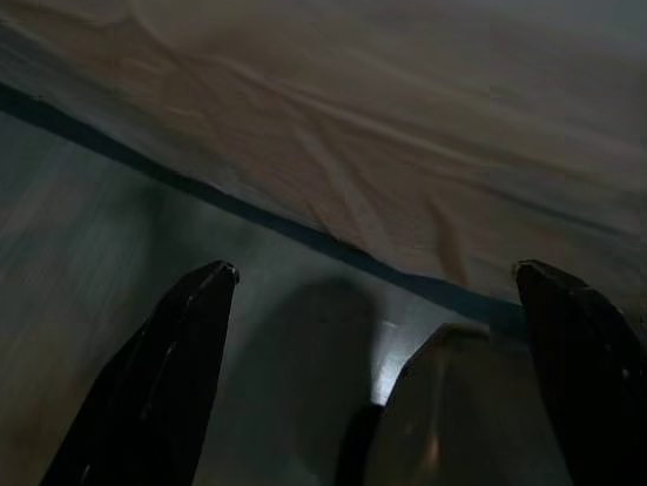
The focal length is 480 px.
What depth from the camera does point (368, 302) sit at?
0.57 m

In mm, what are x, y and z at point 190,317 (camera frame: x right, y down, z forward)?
(-24, 13, 87)

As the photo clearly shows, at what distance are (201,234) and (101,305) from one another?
5.49 inches

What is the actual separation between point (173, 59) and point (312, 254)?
0.38 metres

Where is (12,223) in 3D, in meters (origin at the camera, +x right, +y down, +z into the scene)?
(-0.372, -0.023, 0.584)

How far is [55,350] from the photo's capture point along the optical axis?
549 millimetres

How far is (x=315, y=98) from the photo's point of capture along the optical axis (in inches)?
8.29

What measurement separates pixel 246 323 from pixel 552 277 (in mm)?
494

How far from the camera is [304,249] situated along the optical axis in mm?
591

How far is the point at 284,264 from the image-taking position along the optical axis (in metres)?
0.58

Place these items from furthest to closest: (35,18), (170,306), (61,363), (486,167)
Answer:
(61,363), (35,18), (486,167), (170,306)

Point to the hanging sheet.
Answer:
(352, 147)

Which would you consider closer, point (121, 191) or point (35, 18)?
point (35, 18)

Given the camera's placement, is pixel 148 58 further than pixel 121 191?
No

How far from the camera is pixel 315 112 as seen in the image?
0.720 ft

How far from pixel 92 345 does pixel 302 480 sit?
0.917ft

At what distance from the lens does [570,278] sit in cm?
9.5

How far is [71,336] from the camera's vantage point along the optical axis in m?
0.55
